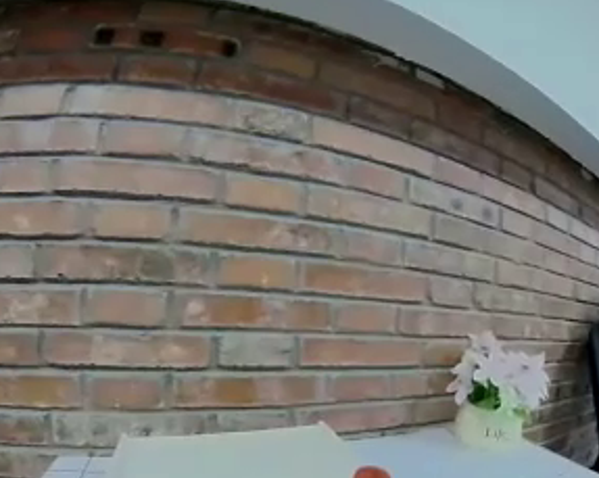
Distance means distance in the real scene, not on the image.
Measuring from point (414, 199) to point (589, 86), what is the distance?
572 mm

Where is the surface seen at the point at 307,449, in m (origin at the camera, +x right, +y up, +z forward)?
(0.004, -0.227, 0.291)

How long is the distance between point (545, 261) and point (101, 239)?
35.63 inches

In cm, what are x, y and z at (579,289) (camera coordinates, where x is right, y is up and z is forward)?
(78.6, -8.9, 69.4)

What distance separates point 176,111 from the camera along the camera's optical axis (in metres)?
0.467

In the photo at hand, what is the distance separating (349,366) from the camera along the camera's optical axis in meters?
0.476

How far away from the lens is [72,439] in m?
0.347

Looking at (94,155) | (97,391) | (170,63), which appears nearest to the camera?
(97,391)

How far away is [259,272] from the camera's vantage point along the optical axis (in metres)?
0.462

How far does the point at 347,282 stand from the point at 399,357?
16.8cm

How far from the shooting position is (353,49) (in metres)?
0.566

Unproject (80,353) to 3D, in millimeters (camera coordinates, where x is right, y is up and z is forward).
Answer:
(-307, -137, 376)

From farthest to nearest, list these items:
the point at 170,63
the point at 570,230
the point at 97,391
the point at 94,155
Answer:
the point at 570,230 > the point at 170,63 > the point at 94,155 > the point at 97,391

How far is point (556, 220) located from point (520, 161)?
0.627 ft

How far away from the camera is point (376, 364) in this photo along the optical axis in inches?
19.30

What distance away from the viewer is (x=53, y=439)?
13.35 inches

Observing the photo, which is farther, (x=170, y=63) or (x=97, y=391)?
(x=170, y=63)

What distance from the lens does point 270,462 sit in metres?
0.263

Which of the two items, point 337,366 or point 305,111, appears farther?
point 305,111

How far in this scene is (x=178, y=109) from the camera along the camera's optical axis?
0.468 m

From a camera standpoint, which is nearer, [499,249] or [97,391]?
[97,391]

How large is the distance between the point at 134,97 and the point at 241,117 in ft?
0.519

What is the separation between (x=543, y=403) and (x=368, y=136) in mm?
795
